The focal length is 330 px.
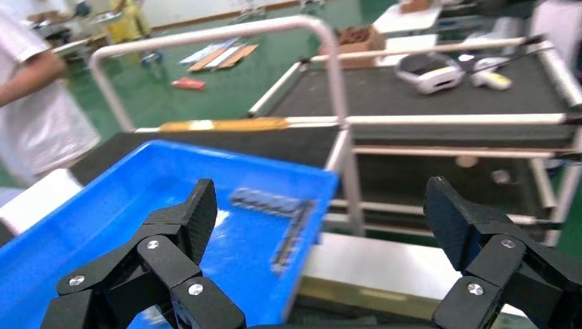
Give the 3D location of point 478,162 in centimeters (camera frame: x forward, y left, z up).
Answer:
(139.0, -80.9, 0.8)

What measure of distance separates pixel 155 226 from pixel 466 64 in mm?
1537

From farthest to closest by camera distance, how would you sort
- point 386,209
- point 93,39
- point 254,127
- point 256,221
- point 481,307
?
point 93,39 > point 386,209 > point 254,127 > point 256,221 > point 481,307

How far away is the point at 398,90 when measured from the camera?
1343 mm

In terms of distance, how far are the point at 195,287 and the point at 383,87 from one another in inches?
55.96

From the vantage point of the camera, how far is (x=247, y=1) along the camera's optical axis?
19.809 feet

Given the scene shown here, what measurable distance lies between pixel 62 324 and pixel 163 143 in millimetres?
556

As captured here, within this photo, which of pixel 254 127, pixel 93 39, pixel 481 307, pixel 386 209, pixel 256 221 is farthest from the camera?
pixel 93 39

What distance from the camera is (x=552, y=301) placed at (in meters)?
0.092

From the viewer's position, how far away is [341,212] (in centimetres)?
95.0

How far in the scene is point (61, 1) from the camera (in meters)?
5.477

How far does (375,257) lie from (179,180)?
16.68 inches

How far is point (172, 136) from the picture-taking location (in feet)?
2.768

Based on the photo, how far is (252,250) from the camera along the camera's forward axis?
462 millimetres

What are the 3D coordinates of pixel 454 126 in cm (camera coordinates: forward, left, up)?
(99.9, -50.4, 11.8)

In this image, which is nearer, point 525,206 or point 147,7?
point 525,206

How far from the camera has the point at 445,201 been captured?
13.4 cm

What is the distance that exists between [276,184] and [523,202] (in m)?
1.096

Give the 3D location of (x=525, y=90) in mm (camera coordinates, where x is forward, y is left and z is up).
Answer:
(1080, -789, 251)

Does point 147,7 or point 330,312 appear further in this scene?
point 147,7

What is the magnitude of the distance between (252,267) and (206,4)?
21.771 ft

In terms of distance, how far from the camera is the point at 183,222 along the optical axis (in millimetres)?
119

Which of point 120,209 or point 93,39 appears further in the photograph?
point 93,39
